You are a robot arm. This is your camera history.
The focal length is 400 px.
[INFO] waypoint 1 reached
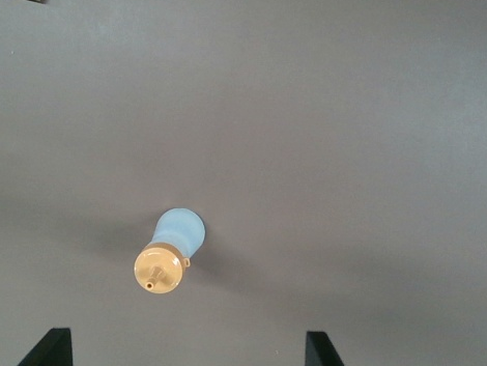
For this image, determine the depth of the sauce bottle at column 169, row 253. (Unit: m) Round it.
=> 0.42
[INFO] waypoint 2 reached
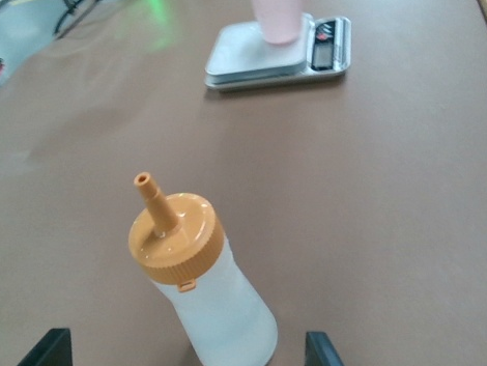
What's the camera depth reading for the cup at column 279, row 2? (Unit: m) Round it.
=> 0.52
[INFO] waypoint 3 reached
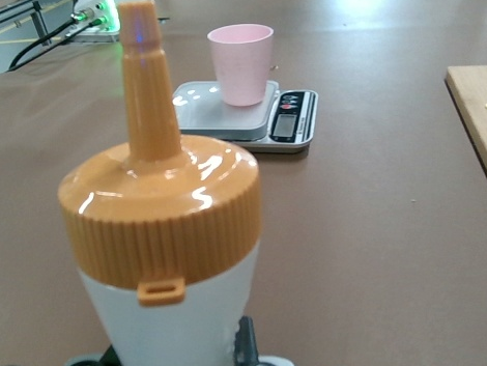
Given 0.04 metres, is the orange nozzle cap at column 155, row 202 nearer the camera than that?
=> Nope
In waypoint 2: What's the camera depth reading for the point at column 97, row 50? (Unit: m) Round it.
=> 0.83
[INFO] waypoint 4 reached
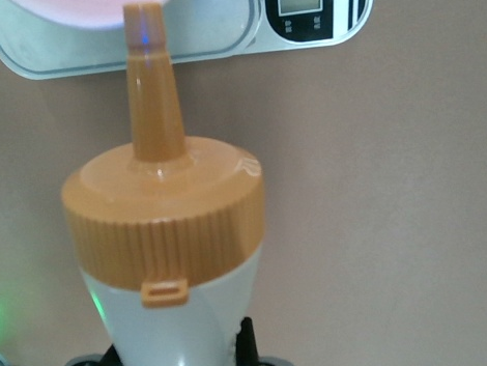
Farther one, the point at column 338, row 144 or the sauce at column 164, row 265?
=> point at column 338, row 144
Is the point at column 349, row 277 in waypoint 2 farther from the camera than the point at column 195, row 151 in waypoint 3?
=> Yep
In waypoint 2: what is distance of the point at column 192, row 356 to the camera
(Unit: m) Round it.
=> 0.33
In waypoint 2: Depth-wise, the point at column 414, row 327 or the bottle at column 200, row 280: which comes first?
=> bottle at column 200, row 280
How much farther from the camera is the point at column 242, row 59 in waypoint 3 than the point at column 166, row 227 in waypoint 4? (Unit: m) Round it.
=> 0.38
